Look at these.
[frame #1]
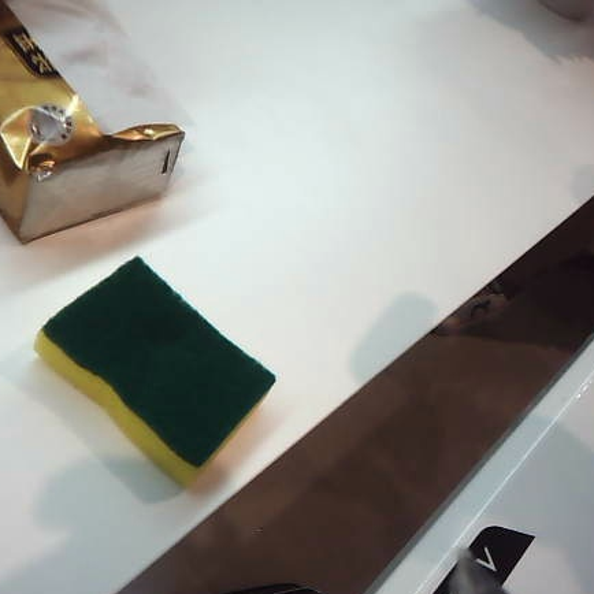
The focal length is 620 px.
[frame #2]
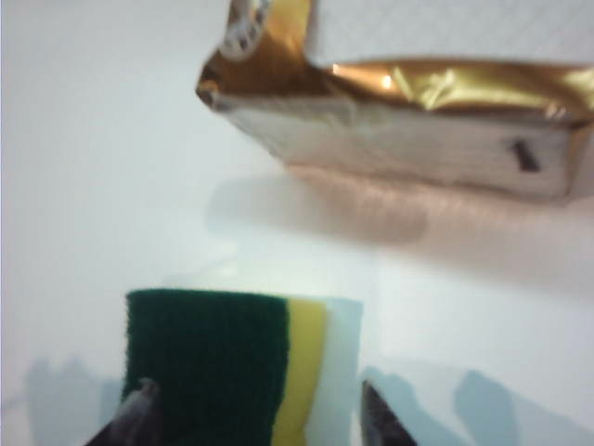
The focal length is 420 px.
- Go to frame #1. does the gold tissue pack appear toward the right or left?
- left
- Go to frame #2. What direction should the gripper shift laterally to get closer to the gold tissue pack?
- right
